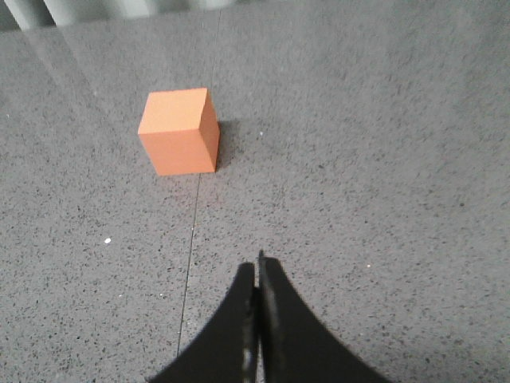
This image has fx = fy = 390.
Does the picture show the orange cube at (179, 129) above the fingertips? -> Yes
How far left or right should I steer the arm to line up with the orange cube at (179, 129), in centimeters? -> Left: 7.2 centimeters
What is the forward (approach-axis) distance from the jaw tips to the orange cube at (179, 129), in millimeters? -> 256 millimeters
